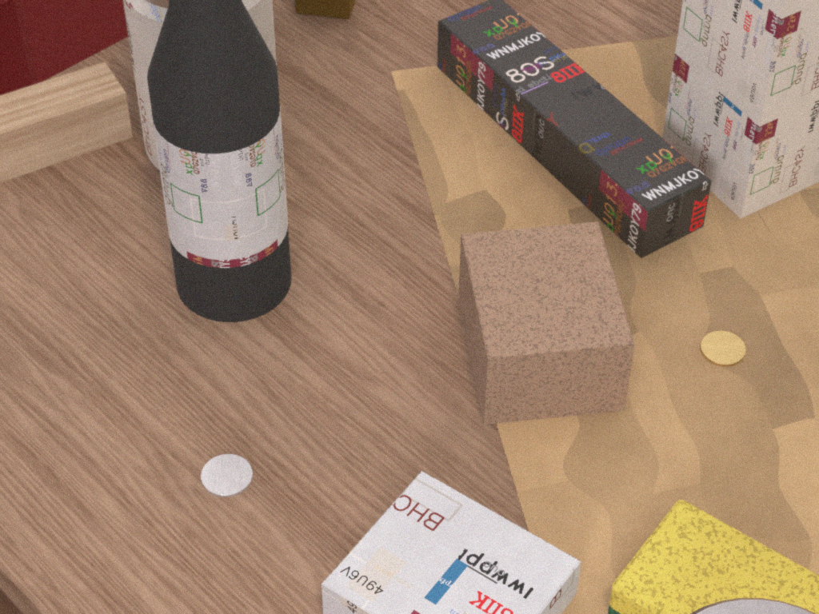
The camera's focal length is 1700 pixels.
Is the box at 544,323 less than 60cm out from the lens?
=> nope
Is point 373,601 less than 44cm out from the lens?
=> nope
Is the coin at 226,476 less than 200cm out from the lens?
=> yep
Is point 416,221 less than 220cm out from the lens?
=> yep
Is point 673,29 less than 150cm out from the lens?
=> yep
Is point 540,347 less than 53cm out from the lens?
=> nope
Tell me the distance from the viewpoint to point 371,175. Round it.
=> From the viewpoint of this photo, point 371,175 is 94cm away.
